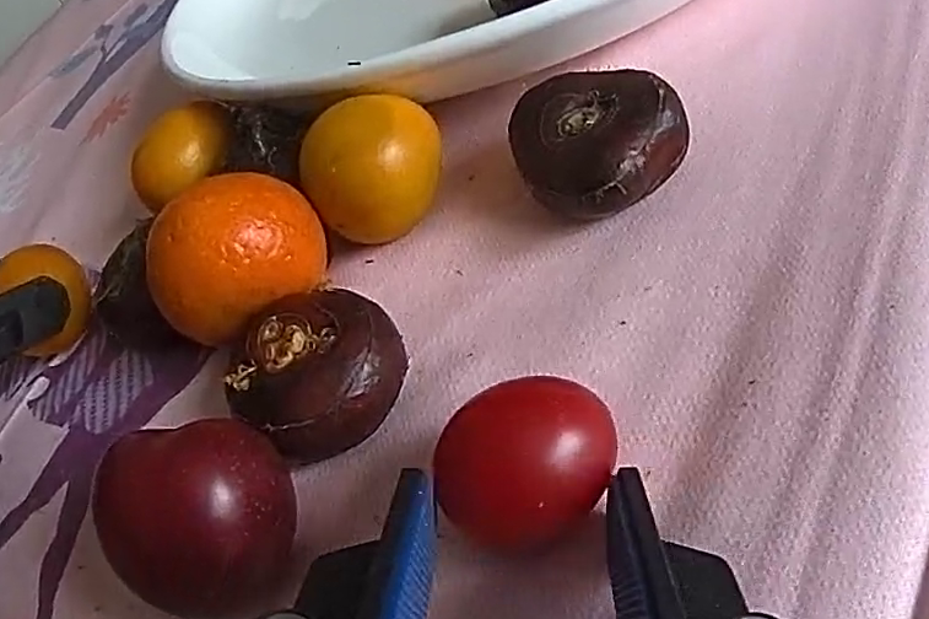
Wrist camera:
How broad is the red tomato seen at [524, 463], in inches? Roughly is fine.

1 inch.

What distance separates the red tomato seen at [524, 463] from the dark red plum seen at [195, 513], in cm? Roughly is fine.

6 centimeters.

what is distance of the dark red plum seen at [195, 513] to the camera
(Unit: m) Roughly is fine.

0.12 meters.

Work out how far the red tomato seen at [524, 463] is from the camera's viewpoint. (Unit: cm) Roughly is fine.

12 centimeters.

